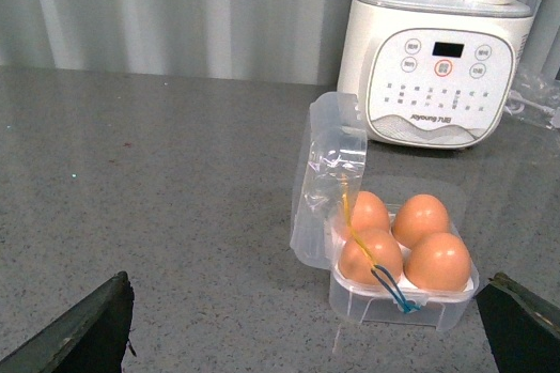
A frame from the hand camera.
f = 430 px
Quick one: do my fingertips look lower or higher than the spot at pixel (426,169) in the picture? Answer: lower
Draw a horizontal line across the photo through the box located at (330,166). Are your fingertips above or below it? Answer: below
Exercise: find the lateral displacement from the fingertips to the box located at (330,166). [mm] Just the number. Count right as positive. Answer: +26
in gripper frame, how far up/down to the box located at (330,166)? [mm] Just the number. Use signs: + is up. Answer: -33
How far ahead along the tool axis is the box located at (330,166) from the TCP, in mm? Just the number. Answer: 135
